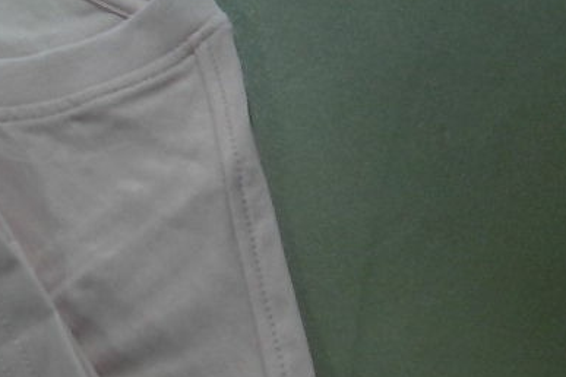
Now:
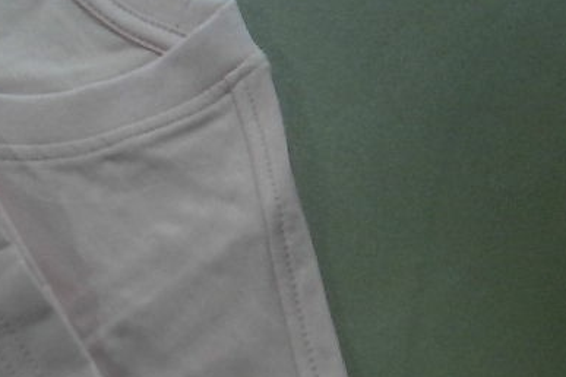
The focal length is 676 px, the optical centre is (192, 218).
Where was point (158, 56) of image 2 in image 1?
[124, 19]
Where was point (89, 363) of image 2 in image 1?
[54, 312]
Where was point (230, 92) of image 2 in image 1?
[193, 53]
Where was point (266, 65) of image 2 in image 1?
[228, 26]
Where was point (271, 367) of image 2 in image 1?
[228, 316]
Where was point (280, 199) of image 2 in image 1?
[239, 155]
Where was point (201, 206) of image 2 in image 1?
[164, 163]
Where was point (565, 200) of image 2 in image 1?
[518, 154]
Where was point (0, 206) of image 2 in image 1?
out of view
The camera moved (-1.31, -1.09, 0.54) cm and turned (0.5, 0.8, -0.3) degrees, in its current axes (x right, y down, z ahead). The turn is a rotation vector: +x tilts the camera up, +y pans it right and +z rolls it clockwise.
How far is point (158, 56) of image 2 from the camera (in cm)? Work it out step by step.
Match in image 1: (124, 19)
Lens distortion: small
Without the rotation = (124, 19) rotated by (-0.5, -0.8, 0.3) degrees = (116, 25)
Disparity in x = 116 - 158 = -42 px
Pixels from centre = 116 - 192 = -76 px
Depth = (focal length * move right - pixels from centre * move ahead) / disparity = (676 * (-1.31) - (-76) * 0.54) / (-42) = (-885.56 - (-41.04)) / (-42) = -844.52 / (-42) = 20.1 cm
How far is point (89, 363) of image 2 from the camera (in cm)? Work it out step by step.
Match in image 1: (54, 312)
Lens distortion: small
Without the rotation = (54, 312) rotated by (-0.5, -0.8, 0.3) degrees = (43, 318)
Disparity in x = 43 - 89 = -46 px
Pixels from centre = 43 - 192 = -149 px
Depth = (focal length * move right - pixels from centre * move ahead) / disparity = (676 * (-1.31) - (-149) * 0.54) / (-46) = (-885.56 - (-80.46)) / (-46) = -805.1 / (-46) = 17.5 cm
